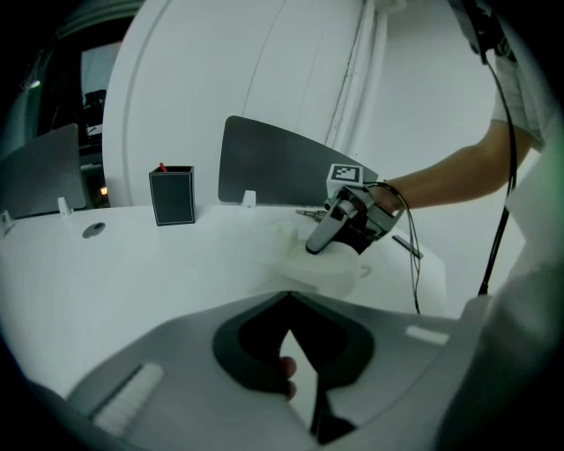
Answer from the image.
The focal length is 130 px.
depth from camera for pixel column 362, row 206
205 mm.

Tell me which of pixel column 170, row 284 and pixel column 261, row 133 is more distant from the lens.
Pixel column 261, row 133.

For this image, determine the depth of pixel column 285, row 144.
349 mm.

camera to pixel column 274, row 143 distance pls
336 mm.

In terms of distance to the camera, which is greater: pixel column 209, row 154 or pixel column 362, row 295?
Pixel column 209, row 154.

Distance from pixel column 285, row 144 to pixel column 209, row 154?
323 mm.

